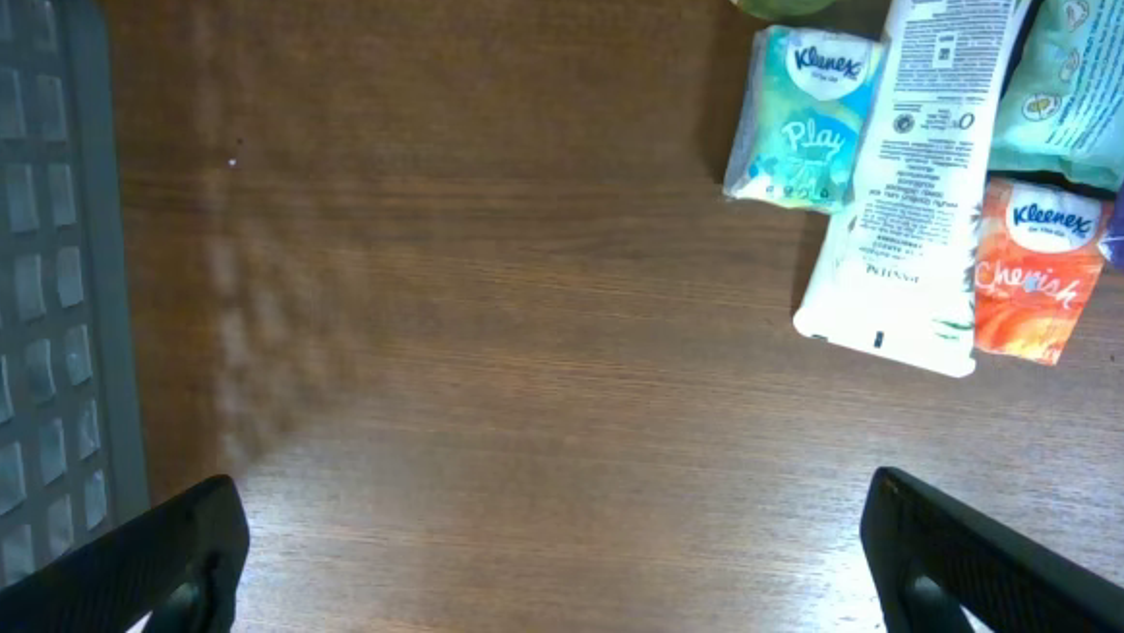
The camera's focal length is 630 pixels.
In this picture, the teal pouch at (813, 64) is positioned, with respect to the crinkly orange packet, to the left.
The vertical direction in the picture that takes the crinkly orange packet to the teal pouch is up.
